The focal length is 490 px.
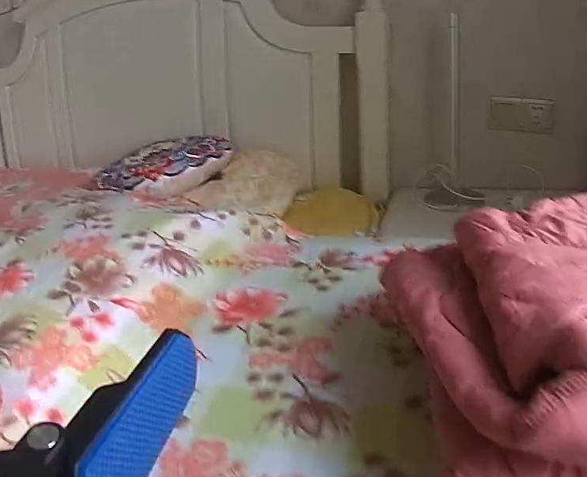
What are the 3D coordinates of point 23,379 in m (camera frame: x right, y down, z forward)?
(-0.225, 0.115, 0.342)

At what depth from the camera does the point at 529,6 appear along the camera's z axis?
991 mm

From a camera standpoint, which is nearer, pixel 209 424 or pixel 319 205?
pixel 209 424

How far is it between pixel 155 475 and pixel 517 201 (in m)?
1.031

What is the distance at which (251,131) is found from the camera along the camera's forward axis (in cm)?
129.6

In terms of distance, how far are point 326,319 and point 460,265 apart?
15.5 centimetres

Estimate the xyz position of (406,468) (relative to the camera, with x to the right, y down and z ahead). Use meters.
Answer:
(0.067, 0.154, 0.291)

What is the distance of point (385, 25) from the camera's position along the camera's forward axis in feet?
3.544

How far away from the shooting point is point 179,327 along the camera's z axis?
45.8cm

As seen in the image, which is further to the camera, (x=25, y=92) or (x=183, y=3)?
(x=25, y=92)

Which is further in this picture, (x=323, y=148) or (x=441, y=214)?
(x=323, y=148)

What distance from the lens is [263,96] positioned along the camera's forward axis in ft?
4.107

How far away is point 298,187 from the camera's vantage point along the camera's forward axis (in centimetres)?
124.6

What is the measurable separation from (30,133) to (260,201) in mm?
1046

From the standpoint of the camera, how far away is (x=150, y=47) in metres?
1.294

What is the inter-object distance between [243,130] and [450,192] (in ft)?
1.892

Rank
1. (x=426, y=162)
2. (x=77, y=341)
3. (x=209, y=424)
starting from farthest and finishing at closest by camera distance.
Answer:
(x=426, y=162) > (x=77, y=341) > (x=209, y=424)

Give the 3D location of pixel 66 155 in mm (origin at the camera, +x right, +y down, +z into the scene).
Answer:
(-789, -260, 1522)

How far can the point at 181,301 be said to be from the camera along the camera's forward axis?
1.604 feet

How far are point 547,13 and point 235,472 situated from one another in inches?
46.50

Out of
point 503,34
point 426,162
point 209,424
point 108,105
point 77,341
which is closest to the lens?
point 209,424

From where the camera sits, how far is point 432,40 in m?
1.098

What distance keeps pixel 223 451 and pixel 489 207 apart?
92.9cm
